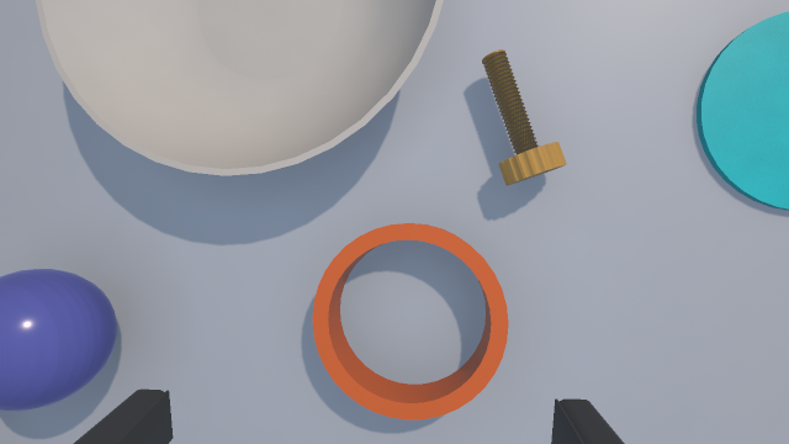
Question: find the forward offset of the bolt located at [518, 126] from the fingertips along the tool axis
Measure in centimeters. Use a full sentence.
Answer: To be level with the bolt located at [518, 126], the gripper must still advance 10.3 cm.

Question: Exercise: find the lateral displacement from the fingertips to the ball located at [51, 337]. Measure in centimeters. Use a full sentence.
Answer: Measured left/right from the fingertips, the ball located at [51, 337] sits 14.3 cm left.

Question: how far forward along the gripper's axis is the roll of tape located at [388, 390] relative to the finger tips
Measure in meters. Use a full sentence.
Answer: Moving straight along its axis, the tool tip reaches the level of the roll of tape located at [388, 390] after 0.091 m.

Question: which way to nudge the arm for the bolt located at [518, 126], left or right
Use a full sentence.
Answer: Relative to my fingers, the bolt located at [518, 126] is on my right.

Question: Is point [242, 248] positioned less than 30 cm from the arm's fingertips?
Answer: yes

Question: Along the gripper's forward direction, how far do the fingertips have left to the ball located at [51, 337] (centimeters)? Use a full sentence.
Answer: The forward distance from the fingertips along the approach axis to the ball located at [51, 337] is 7.1 cm.

